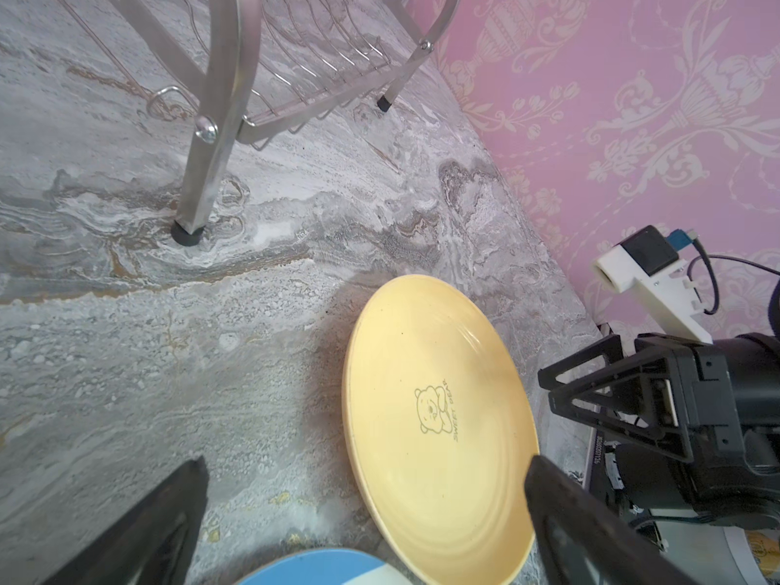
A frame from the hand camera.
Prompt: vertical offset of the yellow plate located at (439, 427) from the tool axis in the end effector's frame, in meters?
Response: Go 0.117 m down.

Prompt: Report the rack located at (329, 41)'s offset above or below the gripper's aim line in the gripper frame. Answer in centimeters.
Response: You'd move 15.7 cm up.

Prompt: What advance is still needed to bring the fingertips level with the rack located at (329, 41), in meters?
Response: 0.411 m in the pointing direction.

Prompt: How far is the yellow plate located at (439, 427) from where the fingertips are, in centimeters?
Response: Distance is 17.7 cm.

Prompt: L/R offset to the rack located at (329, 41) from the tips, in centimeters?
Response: 3.8 cm to the left, more or less.

